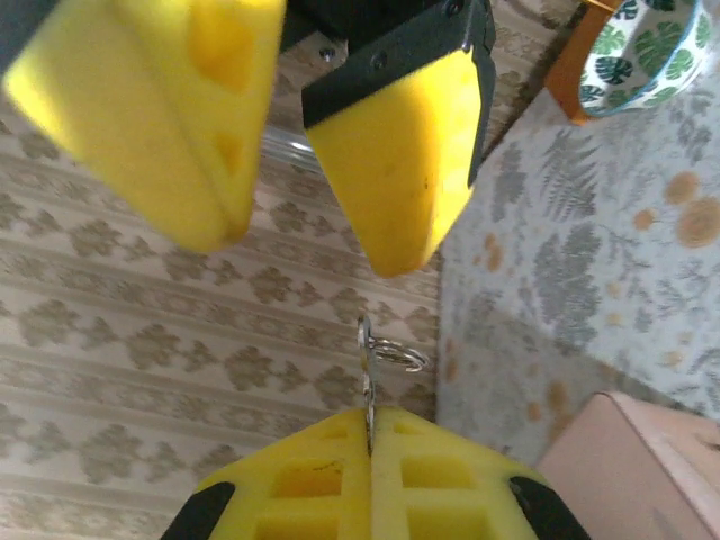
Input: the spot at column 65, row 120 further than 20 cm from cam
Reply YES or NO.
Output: NO
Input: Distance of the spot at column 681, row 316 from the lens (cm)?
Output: 33.0
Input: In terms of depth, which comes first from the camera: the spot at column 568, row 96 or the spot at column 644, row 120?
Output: spot at column 644, row 120
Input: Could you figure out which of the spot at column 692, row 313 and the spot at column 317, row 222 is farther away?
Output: spot at column 317, row 222
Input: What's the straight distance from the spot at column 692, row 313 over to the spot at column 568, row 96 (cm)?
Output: 31.6
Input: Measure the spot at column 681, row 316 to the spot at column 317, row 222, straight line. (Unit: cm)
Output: 58.8
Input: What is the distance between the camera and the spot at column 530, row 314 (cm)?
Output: 51.3
